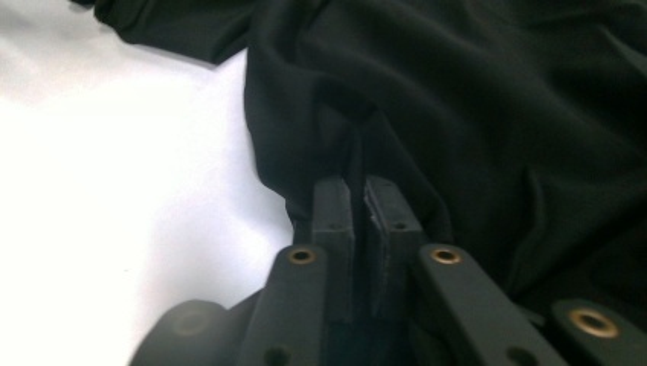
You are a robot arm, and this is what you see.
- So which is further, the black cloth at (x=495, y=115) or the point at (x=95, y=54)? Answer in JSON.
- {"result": "point at (x=95, y=54)"}
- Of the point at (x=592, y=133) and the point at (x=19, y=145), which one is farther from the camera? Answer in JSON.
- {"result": "point at (x=19, y=145)"}
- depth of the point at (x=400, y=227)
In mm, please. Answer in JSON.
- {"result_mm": 77}
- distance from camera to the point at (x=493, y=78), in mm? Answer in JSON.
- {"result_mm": 125}
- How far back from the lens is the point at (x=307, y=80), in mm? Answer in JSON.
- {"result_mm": 120}
